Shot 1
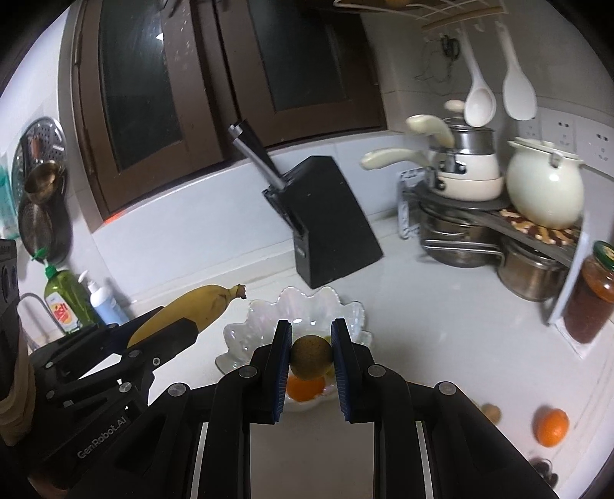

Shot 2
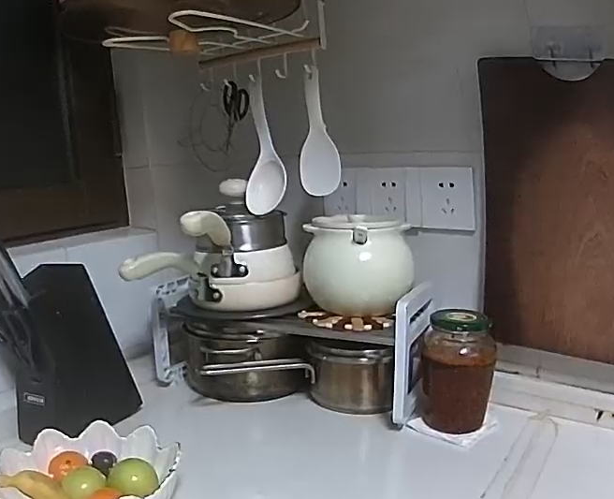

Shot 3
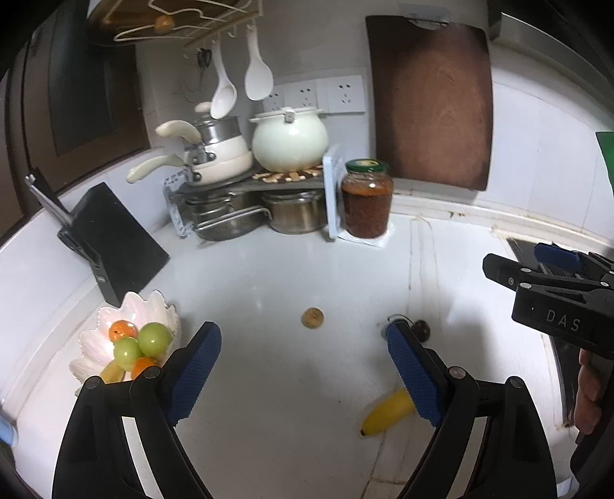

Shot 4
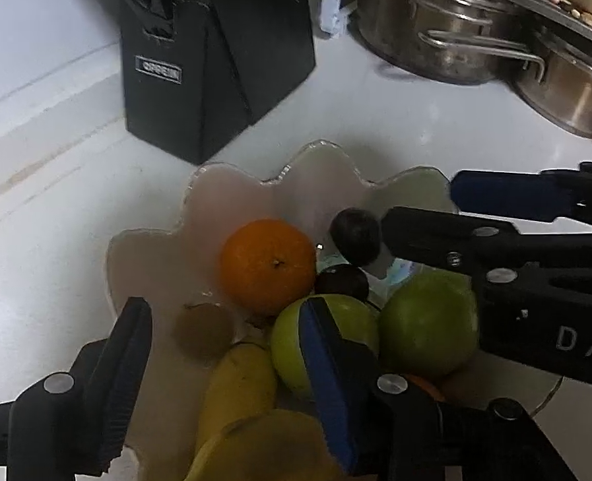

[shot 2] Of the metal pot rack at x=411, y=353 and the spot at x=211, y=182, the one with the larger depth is the spot at x=211, y=182.
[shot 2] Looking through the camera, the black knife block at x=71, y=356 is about 0.661 m away.
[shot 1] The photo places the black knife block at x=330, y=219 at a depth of 0.394 m.
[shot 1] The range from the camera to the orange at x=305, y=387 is 0.233 m.
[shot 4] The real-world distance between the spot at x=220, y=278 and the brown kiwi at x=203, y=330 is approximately 0.026 m.
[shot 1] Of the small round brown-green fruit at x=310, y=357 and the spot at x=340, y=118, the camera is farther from the spot at x=340, y=118.
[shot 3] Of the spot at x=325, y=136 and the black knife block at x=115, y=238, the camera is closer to the black knife block at x=115, y=238.
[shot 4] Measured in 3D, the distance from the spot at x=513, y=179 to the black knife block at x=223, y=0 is 0.182 m.
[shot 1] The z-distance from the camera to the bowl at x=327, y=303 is 0.339 m.
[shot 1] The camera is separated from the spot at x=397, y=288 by 0.402 m.
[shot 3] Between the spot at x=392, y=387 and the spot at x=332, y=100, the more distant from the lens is the spot at x=332, y=100.
